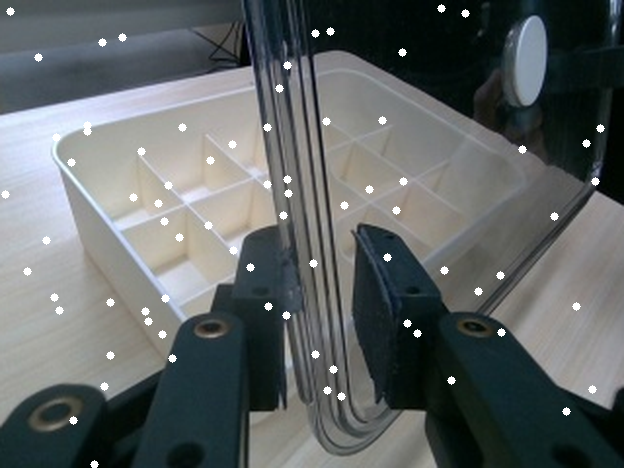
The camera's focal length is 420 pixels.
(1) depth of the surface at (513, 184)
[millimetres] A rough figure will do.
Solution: 239 mm.
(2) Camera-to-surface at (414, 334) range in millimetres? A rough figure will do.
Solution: 80 mm.
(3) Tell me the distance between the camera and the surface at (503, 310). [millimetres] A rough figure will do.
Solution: 341 mm.
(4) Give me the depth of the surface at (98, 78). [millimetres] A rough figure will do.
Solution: 1646 mm.
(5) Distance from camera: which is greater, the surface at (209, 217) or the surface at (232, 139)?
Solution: The surface at (232, 139).
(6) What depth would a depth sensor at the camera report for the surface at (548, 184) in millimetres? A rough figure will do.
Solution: 271 mm.
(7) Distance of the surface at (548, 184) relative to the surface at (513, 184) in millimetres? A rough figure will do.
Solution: 48 mm.
